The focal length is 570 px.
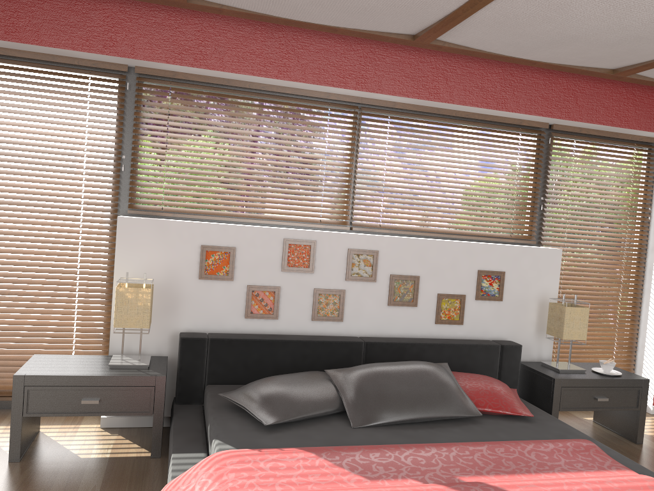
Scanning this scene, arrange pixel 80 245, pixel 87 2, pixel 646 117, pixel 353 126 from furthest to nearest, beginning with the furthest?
pixel 646 117 → pixel 353 126 → pixel 80 245 → pixel 87 2

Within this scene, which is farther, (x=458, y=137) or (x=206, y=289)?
(x=458, y=137)

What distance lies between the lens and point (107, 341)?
3472 millimetres

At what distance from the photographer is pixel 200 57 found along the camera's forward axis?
3.33 meters

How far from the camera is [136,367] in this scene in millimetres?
2958

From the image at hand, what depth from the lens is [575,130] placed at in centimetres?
417

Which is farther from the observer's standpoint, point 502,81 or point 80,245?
point 502,81

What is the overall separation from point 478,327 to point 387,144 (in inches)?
53.9

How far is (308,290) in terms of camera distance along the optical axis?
11.4 feet

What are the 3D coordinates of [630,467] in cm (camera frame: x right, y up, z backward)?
(131, -96, -246)

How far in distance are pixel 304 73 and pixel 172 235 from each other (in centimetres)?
127

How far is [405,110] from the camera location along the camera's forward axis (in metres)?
3.88

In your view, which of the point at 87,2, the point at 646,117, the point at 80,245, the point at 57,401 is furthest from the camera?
the point at 646,117

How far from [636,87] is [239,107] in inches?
112

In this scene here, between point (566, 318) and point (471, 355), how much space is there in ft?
2.15

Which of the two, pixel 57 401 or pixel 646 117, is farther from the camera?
pixel 646 117

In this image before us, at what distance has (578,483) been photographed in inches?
83.8

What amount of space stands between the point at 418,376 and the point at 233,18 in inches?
91.0

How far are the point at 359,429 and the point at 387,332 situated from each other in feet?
3.43

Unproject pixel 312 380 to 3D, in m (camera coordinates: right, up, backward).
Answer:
(-0.07, -0.69, -2.89)

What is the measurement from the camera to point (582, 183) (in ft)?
14.1

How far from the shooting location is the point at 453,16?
2.90m

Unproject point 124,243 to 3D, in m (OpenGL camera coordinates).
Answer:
(-1.14, 0.01, -3.19)
